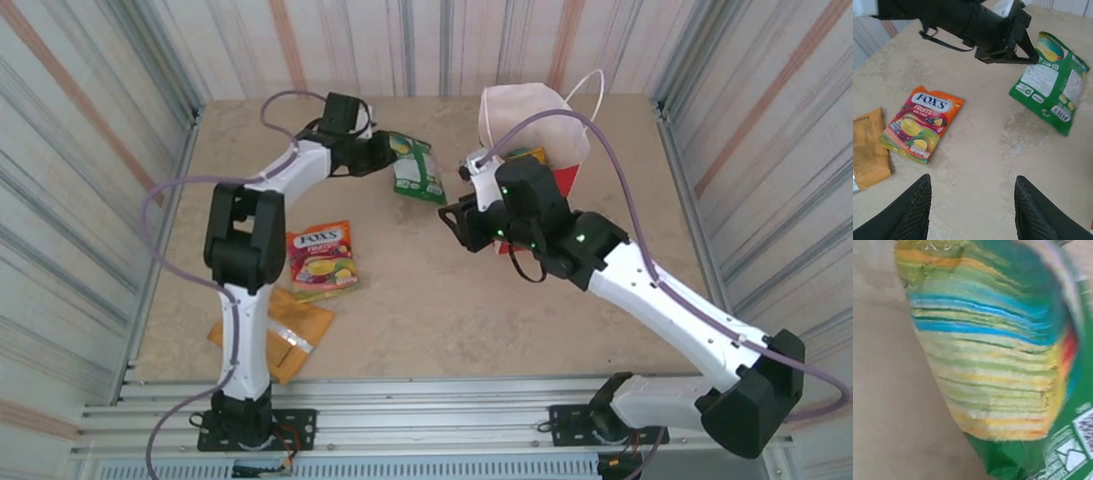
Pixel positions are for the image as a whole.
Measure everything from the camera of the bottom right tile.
front-most of the spot at pixel (1073, 282), the spot at pixel (1015, 243) = The spot at pixel (1015, 243)
the green bag at (1007, 354) depth from viewpoint = 0.086 m
the spot at pixel (1061, 476) camera distance = 0.105 m
the green bag at (1007, 354) → the spot at pixel (1061, 476) length = 0.039 m
